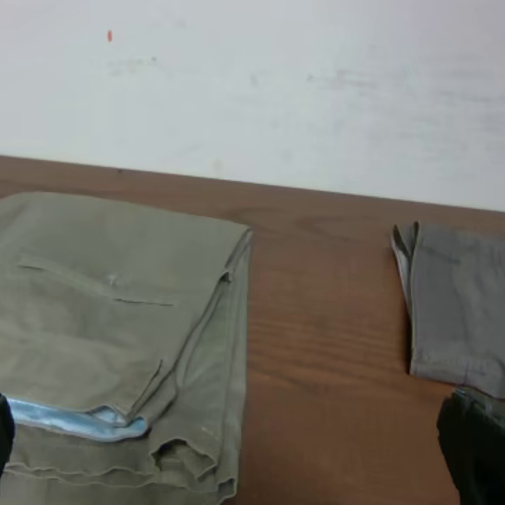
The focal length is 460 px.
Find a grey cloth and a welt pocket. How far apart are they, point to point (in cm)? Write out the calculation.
Grey cloth: at (66, 306), depth ≈ 32.5 cm
Welt pocket: at (122, 293), depth ≈ 34.9 cm
Offset in the image plane ≈ 3.5 cm
Depth offset = 34.9 - 32.5 = 2.4 cm
Straight-line distance = √(offset in the image plane² + depth offset²) = √(3.5² + 2.4²) = 4.2 cm
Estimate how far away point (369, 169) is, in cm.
58.1
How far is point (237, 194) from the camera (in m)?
0.574
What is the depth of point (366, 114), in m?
0.546
